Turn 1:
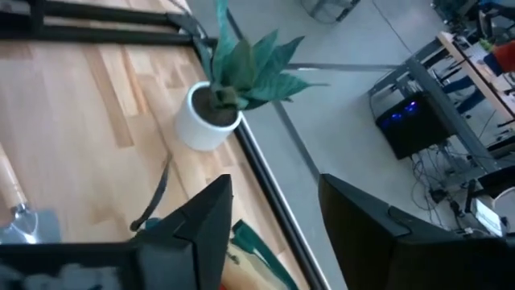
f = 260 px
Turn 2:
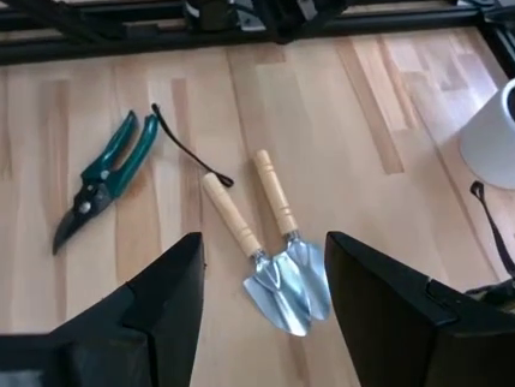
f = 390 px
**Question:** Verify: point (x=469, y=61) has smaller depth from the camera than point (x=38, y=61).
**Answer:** No.

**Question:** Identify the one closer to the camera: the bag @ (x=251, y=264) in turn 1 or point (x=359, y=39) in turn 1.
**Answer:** bag @ (x=251, y=264) in turn 1

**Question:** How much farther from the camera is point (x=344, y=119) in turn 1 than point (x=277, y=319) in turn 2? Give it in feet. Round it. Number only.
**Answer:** 7

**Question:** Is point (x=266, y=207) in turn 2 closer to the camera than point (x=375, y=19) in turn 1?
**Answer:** Yes.

